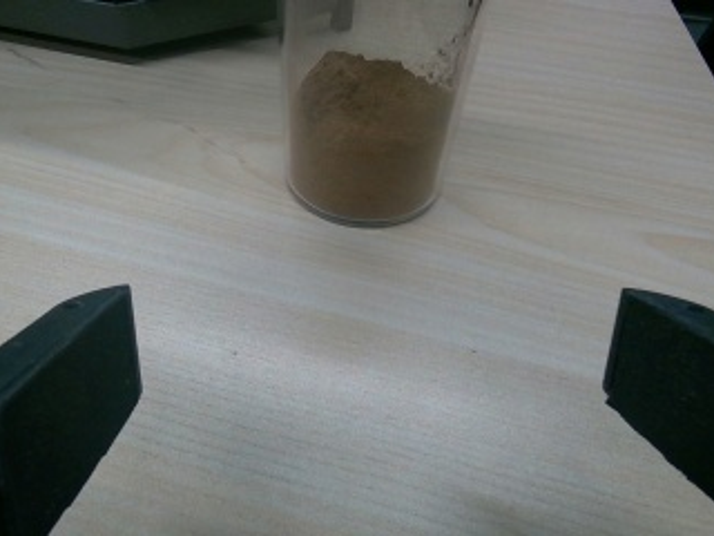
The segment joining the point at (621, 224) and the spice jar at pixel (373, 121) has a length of 10.5 centimeters.
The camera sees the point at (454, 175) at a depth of 19.9 centimeters.
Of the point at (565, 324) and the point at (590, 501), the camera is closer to the point at (590, 501).
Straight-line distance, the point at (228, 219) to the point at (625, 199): 15.4 centimeters.
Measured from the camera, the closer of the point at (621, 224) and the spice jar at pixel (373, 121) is the spice jar at pixel (373, 121).
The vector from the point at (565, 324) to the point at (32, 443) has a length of 14.1 centimeters.
